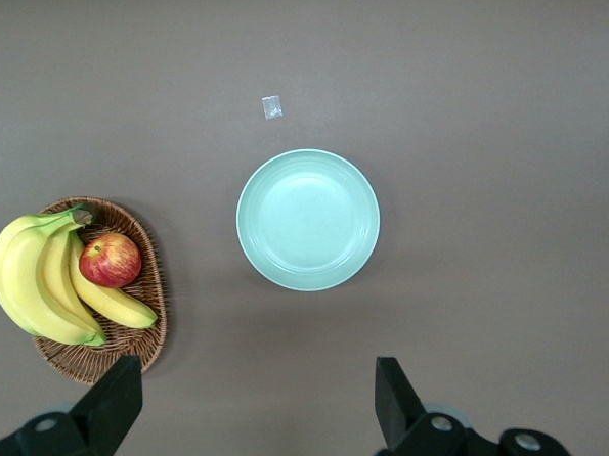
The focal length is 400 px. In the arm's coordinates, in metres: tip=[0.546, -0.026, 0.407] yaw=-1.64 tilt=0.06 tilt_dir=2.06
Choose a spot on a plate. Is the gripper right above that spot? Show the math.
Plate: at (307, 213)
Spot straight below the gripper: (292, 224)
Error right in the picture ≈ 0.021 m
Error up in the picture ≈ 0.015 m
Picture right, in the arm's axes = (cos(yaw), sin(yaw)) = (cos(-1.64), sin(-1.64)) = (-0.069, -0.998)
Picture up, in the arm's axes = (-sin(yaw), cos(yaw)) = (0.998, -0.069)
Move = error right × picture right + error up × picture up = 0.021 × (-0.069, -0.998) + 0.015 × (0.998, -0.069) = (0.014, -0.022) m
New position = tip + move = (0.546, -0.026) + (0.014, -0.022) = (0.560, -0.048) m
Distance to move = √(0.014² + (-0.022)²) = 0.026 m
Lined up (within 0.02 m)? 0.026 ≥ 0.02, so no
